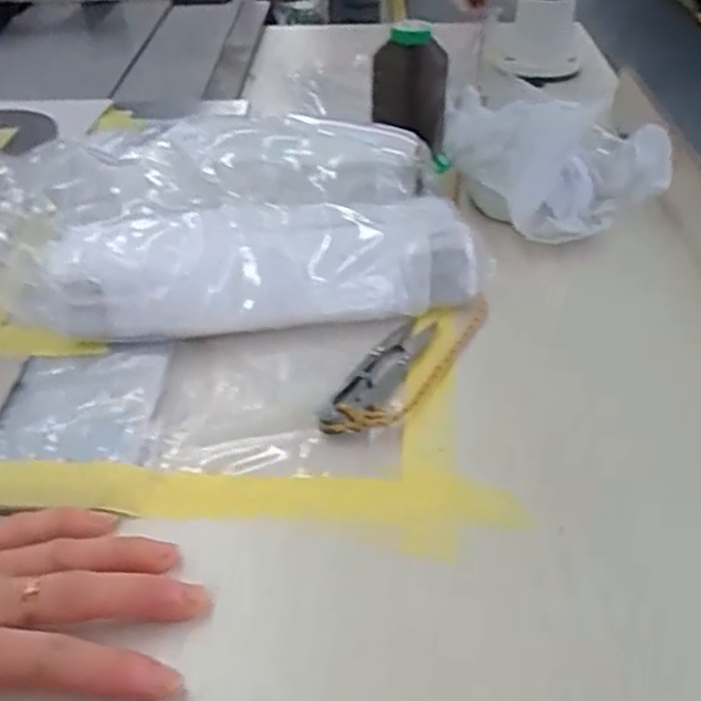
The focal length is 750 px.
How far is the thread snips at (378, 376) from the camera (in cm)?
37.6
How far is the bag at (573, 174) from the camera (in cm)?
47.7
